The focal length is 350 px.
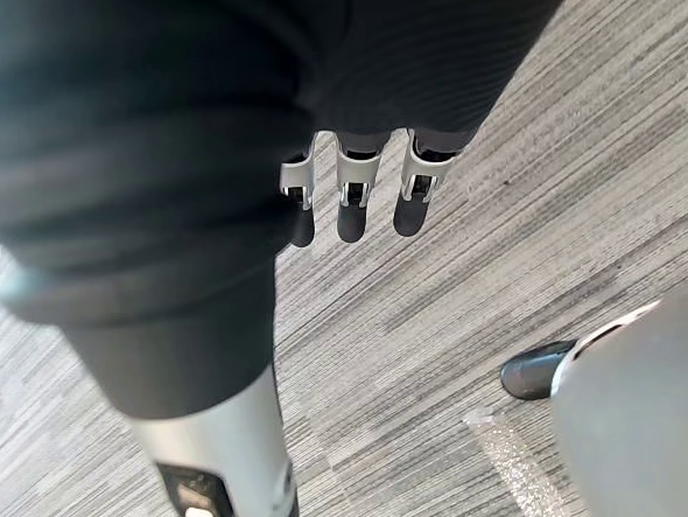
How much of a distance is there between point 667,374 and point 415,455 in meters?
0.484

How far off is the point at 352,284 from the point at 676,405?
1.641 feet

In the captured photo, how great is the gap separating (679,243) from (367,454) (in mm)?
538

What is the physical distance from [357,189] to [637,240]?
50.2cm

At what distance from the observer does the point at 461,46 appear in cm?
6.1

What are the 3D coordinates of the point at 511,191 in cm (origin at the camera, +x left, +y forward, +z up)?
(-25.0, 54.5, 9.9)

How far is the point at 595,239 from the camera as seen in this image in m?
0.502

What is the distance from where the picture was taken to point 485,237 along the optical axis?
553mm

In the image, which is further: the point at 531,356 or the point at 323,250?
the point at 323,250

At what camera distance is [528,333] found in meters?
0.521

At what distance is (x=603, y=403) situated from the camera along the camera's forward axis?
0.579ft

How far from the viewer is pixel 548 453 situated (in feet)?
1.627

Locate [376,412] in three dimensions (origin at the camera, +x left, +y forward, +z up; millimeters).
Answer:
(-54, 590, -261)

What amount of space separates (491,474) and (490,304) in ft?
0.818

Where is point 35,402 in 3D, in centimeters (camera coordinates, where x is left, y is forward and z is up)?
(87.0, 94.1, -40.5)

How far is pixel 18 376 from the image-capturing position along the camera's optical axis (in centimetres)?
100.0

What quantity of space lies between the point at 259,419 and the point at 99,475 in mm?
1038

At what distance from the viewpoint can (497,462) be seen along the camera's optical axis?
517 mm

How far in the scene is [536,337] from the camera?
1.699ft

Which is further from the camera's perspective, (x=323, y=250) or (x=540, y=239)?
(x=323, y=250)
